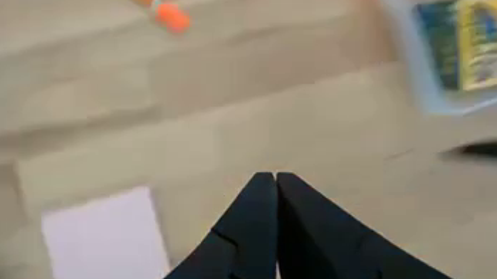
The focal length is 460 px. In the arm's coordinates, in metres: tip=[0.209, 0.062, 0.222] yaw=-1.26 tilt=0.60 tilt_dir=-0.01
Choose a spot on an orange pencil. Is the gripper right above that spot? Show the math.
Orange pencil: at (171, 17)
Going straight down, the gripper lands at: (175, 211)
Gap right in the picture: about -0.006 m
Gap up in the picture: about 0.149 m
Picture right, in the arm's axes = (cos(yaw), sin(yaw)) = (cos(-1.26), sin(-1.26)) = (0.306, -0.952)
Picture up, in the arm's axes = (-sin(yaw), cos(yaw)) = (0.952, 0.306)
Move = gap right * picture right + gap up * picture up = -0.006 * (0.306, -0.952) + 0.149 * (0.952, 0.306) = (0.140, 0.051) m
Target = tip + move = (0.209, 0.062) + (0.140, 0.051) = (0.349, 0.113) m
Distance to move = sqrt(0.140^2 + 0.051^2) = 0.149 m
Lined up (within 0.02 m)? 0.149 >= 0.02, so no
